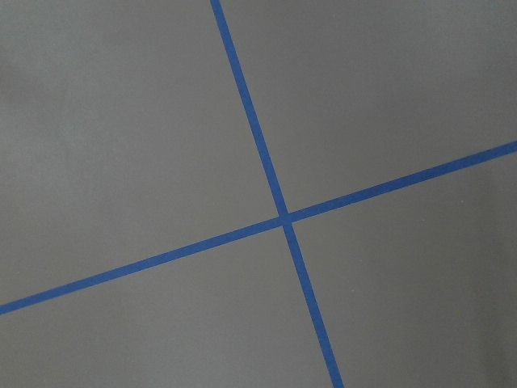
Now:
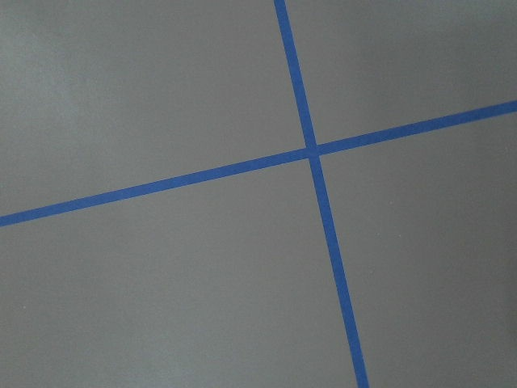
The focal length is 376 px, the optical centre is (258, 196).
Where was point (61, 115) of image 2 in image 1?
[63, 205]
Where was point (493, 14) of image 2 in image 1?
[435, 81]
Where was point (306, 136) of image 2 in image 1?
[278, 205]
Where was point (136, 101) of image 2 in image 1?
[127, 188]
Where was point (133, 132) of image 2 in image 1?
[126, 215]
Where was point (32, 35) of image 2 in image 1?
[34, 138]
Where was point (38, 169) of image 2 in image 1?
[46, 255]
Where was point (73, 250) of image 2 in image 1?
[82, 326]
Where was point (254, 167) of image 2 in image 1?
[234, 238]
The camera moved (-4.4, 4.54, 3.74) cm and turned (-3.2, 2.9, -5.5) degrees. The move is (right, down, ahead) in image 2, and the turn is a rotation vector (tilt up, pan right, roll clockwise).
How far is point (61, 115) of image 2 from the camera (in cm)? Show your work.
Match in image 1: (63, 205)
Lens distortion: small
Corrected for the turn = (63, 205) rotated by (3.2, -2.9, 5.5) degrees = (39, 164)
Parallax in y = 164 - 115 = 49 px
Pixels from centre = 164 - 196 = -32 px
Depth = (focal length * move down - pixels from centre * move ahead) / parallax = (376 * 4.54 - (-32) * 3.74) / 49 = (1707.04 - (-119.68)) / 49 = 1826.72 / 49 = 37.3 cm
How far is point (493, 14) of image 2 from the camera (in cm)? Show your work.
Match in image 1: (435, 81)
Lens distortion: small
Corrected for the turn = (435, 81) rotated by (3.2, -2.9, 5.5) degrees = (426, 77)
Parallax in x = 426 - 493 = -67 px
Pixels from centre = 426 - 258 = 168 px
Depth = (focal length * move right - pixels from centre * move ahead) / parallax = (376 * (-4.4) - 168 * 3.74) / (-67) = (-1654.4 - 628.32) / (-67) = -2282.72 / (-67) = 34.1 cm
